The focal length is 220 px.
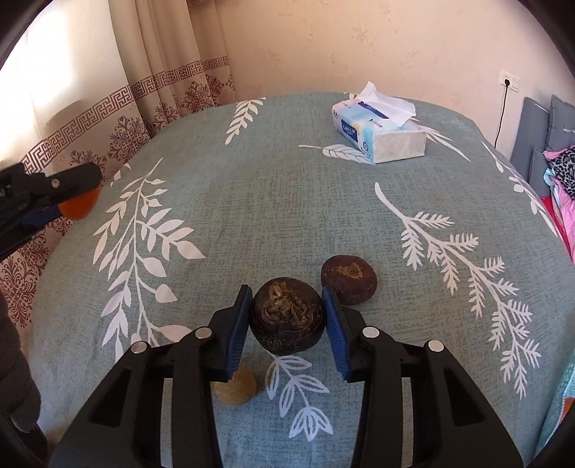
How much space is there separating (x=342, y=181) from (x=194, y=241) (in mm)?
172

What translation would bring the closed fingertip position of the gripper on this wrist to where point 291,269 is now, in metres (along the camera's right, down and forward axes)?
(0.004, -0.009, 0.050)

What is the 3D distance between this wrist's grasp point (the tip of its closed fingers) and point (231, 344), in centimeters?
6.0

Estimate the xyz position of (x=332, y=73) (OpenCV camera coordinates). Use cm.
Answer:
(22.1, -74.7, 79.9)

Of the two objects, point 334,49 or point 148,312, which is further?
point 334,49

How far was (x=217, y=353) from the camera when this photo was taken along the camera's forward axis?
6.8 centimetres

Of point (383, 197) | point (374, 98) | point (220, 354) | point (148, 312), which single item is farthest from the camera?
point (374, 98)

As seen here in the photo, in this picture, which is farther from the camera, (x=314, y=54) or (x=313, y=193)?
(x=314, y=54)

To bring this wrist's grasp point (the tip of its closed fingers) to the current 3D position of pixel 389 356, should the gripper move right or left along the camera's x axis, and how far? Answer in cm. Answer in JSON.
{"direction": "right", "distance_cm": 3.4}

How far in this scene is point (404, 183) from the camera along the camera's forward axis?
22.2cm

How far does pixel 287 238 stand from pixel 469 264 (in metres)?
0.174

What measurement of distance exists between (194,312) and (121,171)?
0.387 meters

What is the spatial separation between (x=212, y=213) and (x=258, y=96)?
0.966 meters

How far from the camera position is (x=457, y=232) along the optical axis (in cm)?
17.1

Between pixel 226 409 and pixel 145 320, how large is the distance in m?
0.109

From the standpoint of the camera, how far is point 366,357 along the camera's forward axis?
0.217 ft

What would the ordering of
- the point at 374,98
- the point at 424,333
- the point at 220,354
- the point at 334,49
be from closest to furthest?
1. the point at 220,354
2. the point at 424,333
3. the point at 374,98
4. the point at 334,49

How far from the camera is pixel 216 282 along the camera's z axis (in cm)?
18.0

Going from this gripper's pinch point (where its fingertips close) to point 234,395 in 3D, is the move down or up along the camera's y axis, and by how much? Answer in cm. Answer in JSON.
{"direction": "down", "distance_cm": 5.7}

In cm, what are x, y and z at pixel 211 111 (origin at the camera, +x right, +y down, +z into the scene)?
(-16.9, -28.6, 43.2)

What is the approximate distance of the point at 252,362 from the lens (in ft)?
0.439

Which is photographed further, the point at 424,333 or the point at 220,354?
the point at 424,333

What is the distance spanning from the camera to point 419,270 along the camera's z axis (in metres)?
0.157

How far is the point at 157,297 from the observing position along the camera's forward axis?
0.576 feet

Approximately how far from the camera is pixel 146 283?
187mm

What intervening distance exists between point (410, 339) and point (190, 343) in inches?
5.46

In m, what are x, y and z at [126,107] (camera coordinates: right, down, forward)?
(-0.389, -0.316, 0.369)
